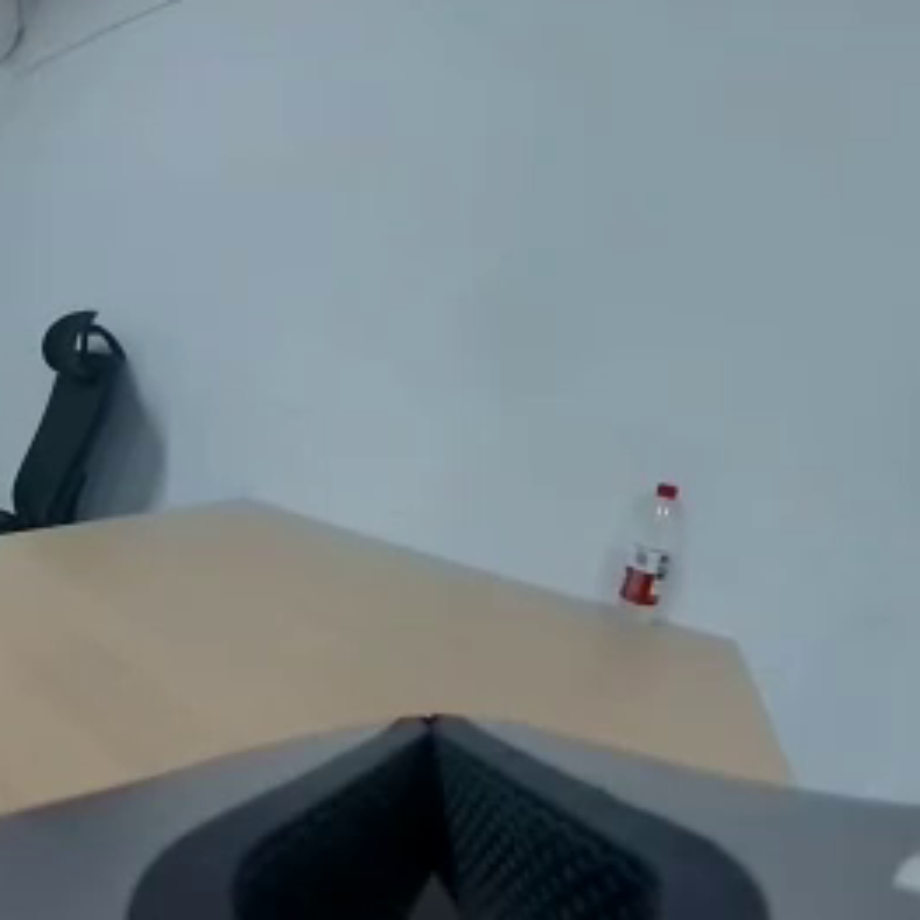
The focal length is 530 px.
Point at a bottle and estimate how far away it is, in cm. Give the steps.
Location: (648, 557)
Edges: (635, 613), (670, 485)
Span in pixels = sqrt((670 - 635)^2 + (613 - 485)^2) = 133 px
Physical span: about 21.6 cm
Distance from the camera = focal length * physical span / span in pixels = 530 * 21.6 / 133 = 86.1 cm
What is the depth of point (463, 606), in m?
0.783
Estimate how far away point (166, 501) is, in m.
1.272
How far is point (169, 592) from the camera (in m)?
0.628
